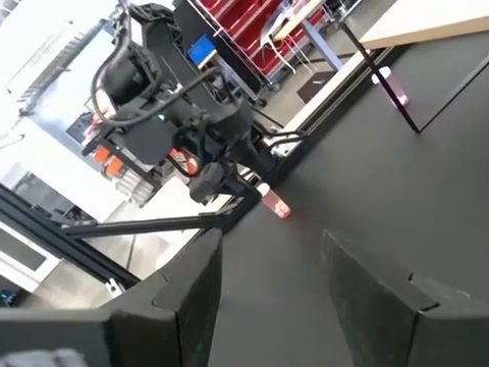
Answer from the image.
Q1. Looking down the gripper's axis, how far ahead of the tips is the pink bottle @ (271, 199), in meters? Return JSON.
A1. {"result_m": 0.378}

